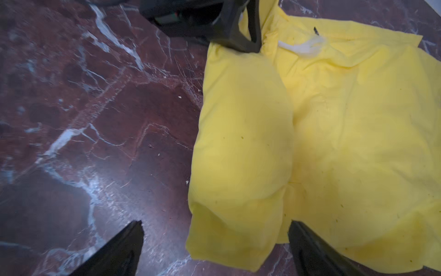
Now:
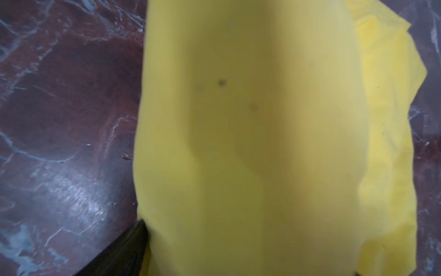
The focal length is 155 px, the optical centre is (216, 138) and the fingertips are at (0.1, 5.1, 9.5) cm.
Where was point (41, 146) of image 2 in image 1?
[110, 136]
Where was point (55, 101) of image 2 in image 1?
[119, 114]
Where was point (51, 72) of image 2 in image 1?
[120, 100]
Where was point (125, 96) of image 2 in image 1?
[153, 112]
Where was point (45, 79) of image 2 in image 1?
[116, 104]
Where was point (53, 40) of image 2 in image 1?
[122, 85]
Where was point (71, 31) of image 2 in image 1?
[131, 80]
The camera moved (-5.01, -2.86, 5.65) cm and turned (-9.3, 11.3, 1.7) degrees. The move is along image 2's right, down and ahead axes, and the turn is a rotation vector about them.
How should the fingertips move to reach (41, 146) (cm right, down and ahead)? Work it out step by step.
Match in image 1: (110, 136)
Lens distortion: small
Without the rotation = (110, 136) rotated by (9.3, -11.3, -1.7) degrees = (55, 112)
Disparity in y = 112 - 146 = -34 px
Pixels from centre = 112 - 138 = -26 px
Depth = (focal length × move down - pixels from centre × move ahead) / disparity = (155 × (-2.86) - (-26) × 5.65) / (-34) = (-443.3 - (-146.9)) / (-34) = -296.4 / (-34) = 8.7 cm
Right of the camera = (x - centre x) × depth / focal length = (41 - 216) × 8.7 / 155 = -9.8 cm
Down from the camera = (y - centre y) × depth / focal length = (146 - 138) × 8.7 / 155 = 0.4 cm
Offset = (right, down, depth) - fingertips = (-9.8, 0.4, 8.7) - (0.1, 5.1, 9.5) = (-9.9, -4.7, -0.8) cm
Between the fingers? no
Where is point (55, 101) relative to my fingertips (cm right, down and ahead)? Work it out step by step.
Match in image 1: (119, 114)
Lens distortion: small
Without the rotation = (119, 114) rotated by (9.3, -11.3, -1.7) degrees = (63, 85)
Disparity in y = 85 - 101 = -16 px
Pixels from centre = 85 - 138 = -53 px
Depth = (focal length × move down - pixels from centre × move ahead) / disparity = (155 × (-2.86) - (-53) × 5.65) / (-16) = (-443.3 - (-299.45)) / (-16) = -143.85 / (-16) = 9.0 cm
Right of the camera ≈ -9.4 cm
Down from the camera ≈ -2.0 cm
Offset = (right, down, depth) - fingertips = (-9.4, -2.0, 9.0) - (0.1, 5.1, 9.5) = (-9.5, -7.1, -0.5) cm
Between the fingers? no
